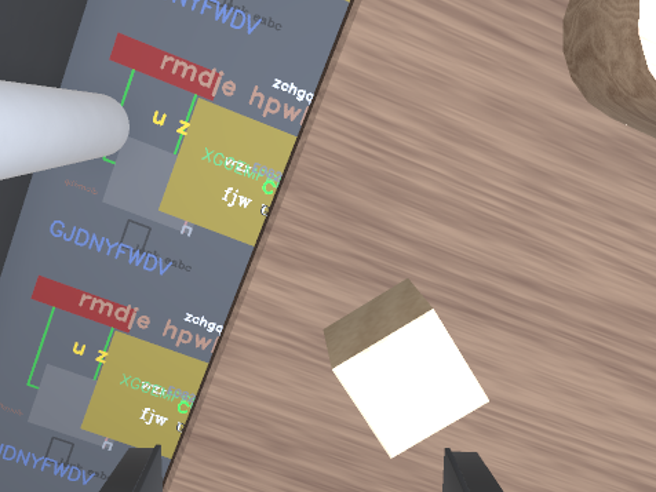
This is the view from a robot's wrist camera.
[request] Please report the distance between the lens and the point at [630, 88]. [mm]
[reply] 161 mm
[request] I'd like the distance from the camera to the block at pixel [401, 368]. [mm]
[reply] 165 mm
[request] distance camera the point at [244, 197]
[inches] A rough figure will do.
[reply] 34 in
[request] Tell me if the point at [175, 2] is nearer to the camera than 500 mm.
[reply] no
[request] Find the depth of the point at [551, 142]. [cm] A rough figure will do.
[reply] 19 cm
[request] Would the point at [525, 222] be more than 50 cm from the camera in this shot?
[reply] no
